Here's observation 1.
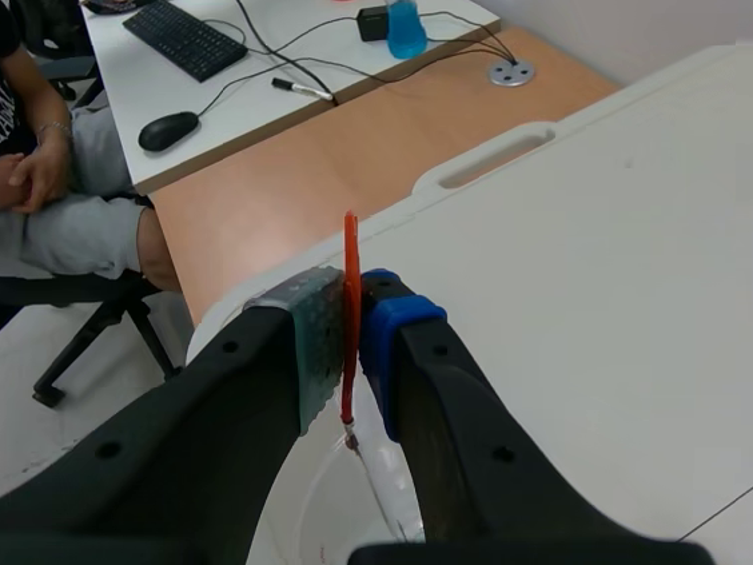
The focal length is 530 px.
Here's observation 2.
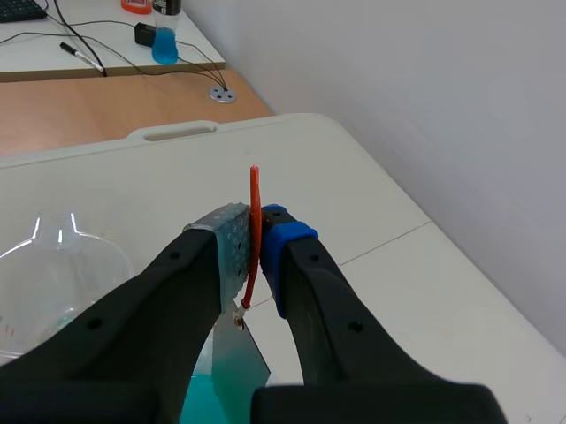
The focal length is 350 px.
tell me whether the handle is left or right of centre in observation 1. right
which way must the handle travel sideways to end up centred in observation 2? right
